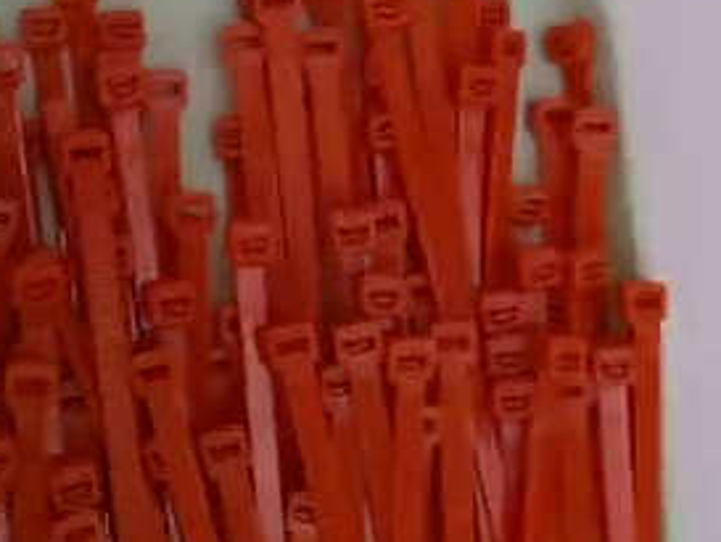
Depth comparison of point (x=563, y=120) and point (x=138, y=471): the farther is point (x=563, y=120).
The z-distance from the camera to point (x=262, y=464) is 20.4 centimetres.
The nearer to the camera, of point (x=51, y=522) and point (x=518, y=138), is point (x=51, y=522).
